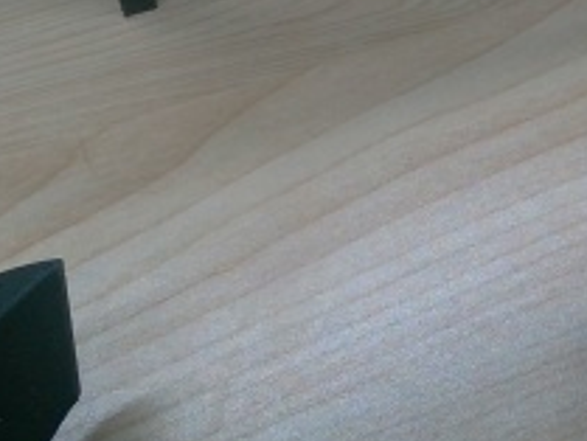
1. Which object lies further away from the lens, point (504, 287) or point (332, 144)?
point (332, 144)
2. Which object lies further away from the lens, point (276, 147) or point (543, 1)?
point (543, 1)
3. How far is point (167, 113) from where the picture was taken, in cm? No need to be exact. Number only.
12
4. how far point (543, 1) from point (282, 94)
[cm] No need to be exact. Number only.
6
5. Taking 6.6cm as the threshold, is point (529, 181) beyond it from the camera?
Yes.
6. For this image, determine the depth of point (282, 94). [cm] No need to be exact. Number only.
12
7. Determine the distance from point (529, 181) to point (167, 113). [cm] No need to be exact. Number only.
7
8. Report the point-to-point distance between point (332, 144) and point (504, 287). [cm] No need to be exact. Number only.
4
